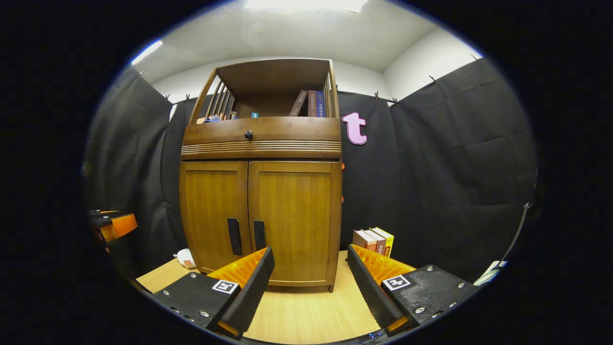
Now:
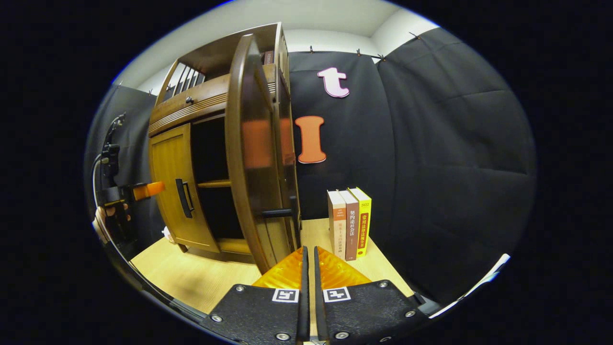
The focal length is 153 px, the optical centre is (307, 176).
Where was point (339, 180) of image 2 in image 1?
[353, 220]
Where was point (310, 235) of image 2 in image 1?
hidden
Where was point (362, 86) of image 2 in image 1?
[378, 133]
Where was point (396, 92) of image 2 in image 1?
[406, 140]
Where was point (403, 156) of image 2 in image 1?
[407, 199]
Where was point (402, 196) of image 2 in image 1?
[404, 233]
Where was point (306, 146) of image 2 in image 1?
hidden
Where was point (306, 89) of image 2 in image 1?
hidden
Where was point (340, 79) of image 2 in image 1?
[360, 126]
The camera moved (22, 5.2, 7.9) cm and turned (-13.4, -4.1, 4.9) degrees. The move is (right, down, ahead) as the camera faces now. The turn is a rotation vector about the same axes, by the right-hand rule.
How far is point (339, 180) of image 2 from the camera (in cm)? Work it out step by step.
In image 1: (353, 220)
Lens distortion: too large to triangulate
Estimated depth ≈ 103.5 cm
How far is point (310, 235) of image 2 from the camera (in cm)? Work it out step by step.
In image 1: hidden, so can't triangulate
Estimated depth ≈ 81.1 cm
